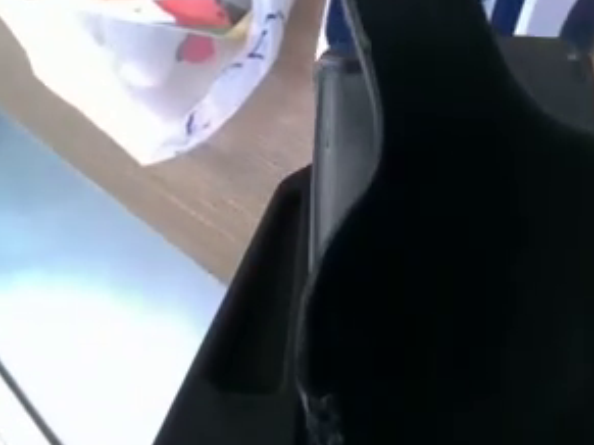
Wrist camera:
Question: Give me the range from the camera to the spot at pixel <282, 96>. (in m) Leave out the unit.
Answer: 0.38

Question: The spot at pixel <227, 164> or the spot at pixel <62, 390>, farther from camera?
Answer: spot at pixel <62, 390>

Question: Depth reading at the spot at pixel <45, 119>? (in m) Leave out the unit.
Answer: 0.57

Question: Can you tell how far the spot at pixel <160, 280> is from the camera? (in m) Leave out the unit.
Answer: 1.78

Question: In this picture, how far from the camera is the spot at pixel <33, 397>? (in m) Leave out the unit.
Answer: 2.25

